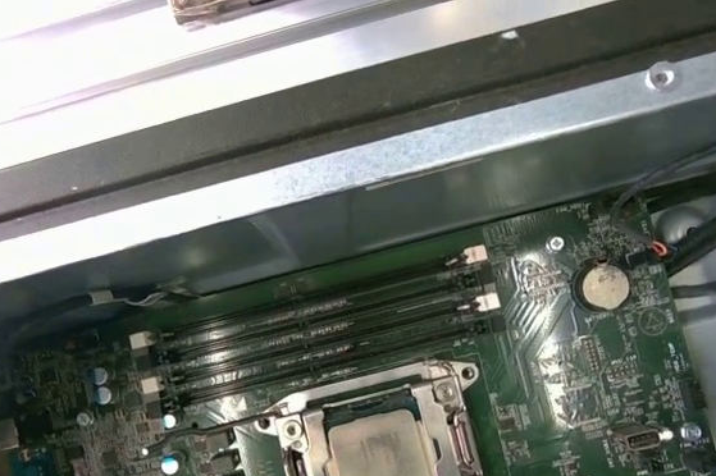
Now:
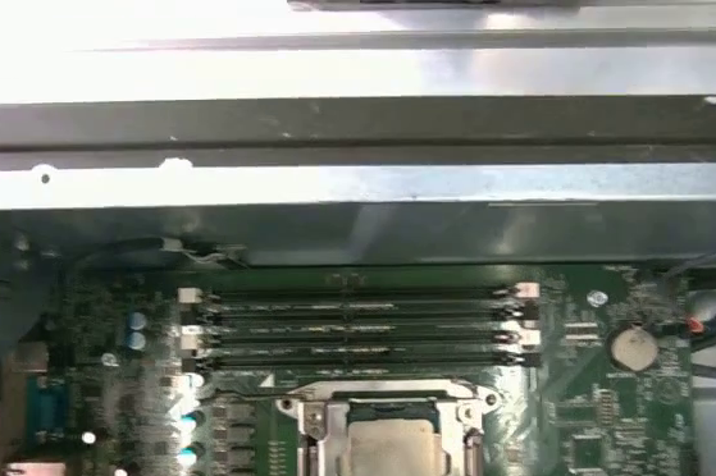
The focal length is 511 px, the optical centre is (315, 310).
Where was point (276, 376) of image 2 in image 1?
[247, 399]
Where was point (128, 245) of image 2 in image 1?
[55, 309]
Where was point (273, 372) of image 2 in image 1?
[243, 395]
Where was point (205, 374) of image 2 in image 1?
[176, 412]
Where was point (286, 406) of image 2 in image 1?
[264, 425]
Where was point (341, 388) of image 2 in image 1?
[313, 396]
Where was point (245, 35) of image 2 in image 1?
[147, 68]
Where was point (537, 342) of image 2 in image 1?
[498, 304]
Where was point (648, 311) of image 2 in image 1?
[613, 244]
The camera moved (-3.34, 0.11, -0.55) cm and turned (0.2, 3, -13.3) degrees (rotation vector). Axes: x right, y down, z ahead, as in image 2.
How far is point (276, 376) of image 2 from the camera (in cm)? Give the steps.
Match in image 1: (247, 399)
Lens distortion: small
Corrected for the turn = (247, 399) rotated by (-0.2, -3, 13.3) degrees = (201, 380)
Disparity in x = 201 - 276 = -75 px
Pixels from centre = 201 - 315 = -114 px
Depth = (focal length * move right - pixels from centre * move ahead) / disparity = (511 * (-3.34) - (-114) * (-0.55)) / (-75) = (-1706.74 - 62.7) / (-75) = -1769.44 / (-75) = 23.6 cm
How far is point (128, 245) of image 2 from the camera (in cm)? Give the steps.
Match in image 1: (55, 309)
Lens distortion: small
Corrected for the turn = (55, 309) rotated by (-0.2, -3, 13.3) degrees = (28, 246)
Disparity in x = 28 - 128 = -100 px
Pixels from centre = 28 - 315 = -287 px
Depth = (focal length * move right - pixels from centre * move ahead) / disparity = (511 * (-3.34) - (-287) * (-0.55)) / (-100) = (-1706.74 - 157.85) / (-100) = -1864.59 / (-100) = 18.6 cm
